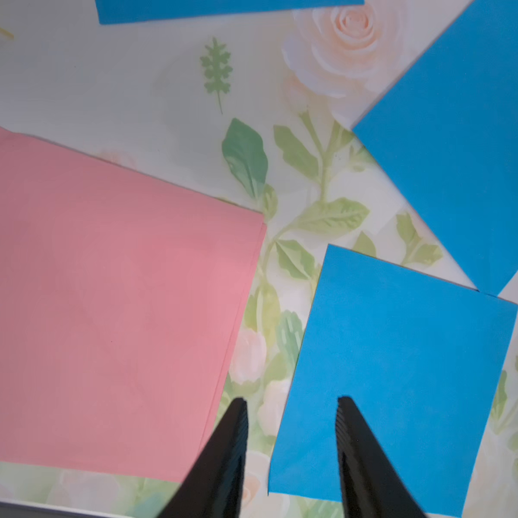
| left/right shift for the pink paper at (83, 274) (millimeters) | 140 left |
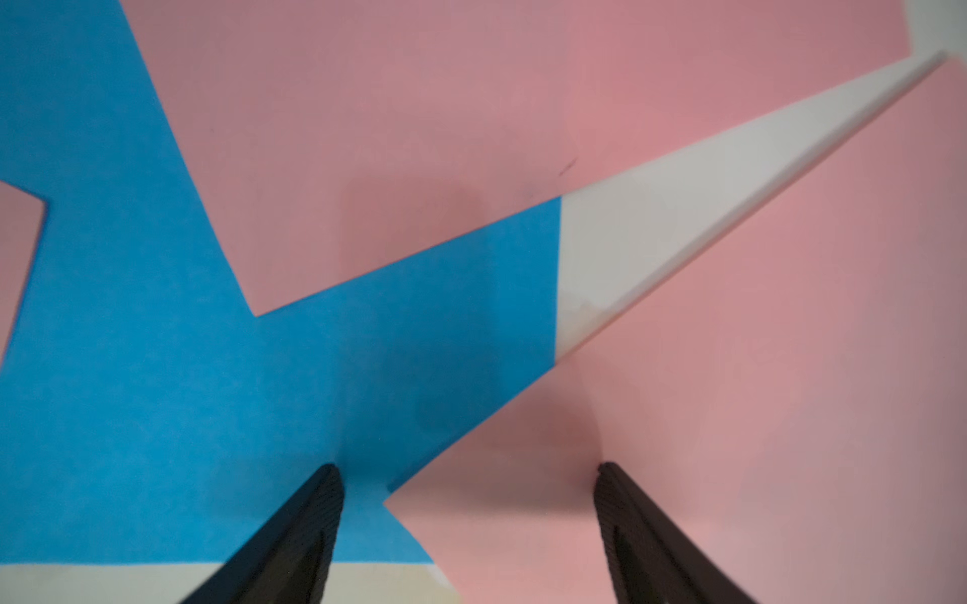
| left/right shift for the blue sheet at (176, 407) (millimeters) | 85 left |
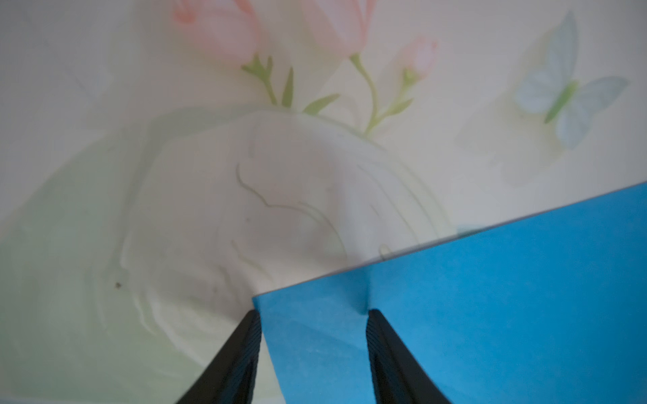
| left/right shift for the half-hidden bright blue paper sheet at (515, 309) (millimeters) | 95 right |
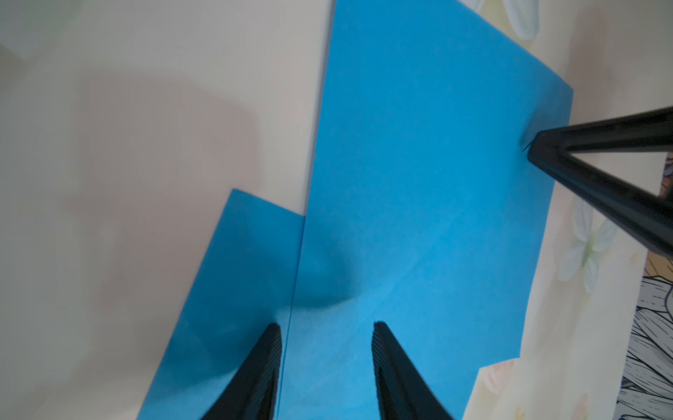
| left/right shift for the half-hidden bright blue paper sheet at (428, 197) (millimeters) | 50 right |
